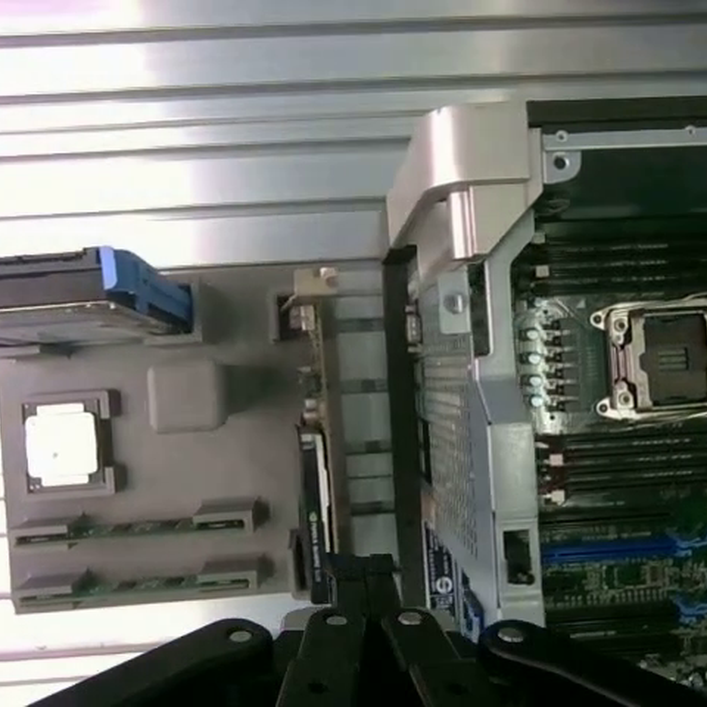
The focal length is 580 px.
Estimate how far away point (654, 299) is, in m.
0.365
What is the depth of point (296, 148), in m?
0.385
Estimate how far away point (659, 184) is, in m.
0.278
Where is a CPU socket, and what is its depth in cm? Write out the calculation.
Pixel: (673, 349)
Endpoints: (666, 301), (676, 420)
Span in the image = √((676 - 666)² + (420 - 301)²) = 119 px
True span ≈ 7.5 cm
Distance from the camera = focal length · true span / span in the image = 580 · 7.5 / 119 = 36.6 cm
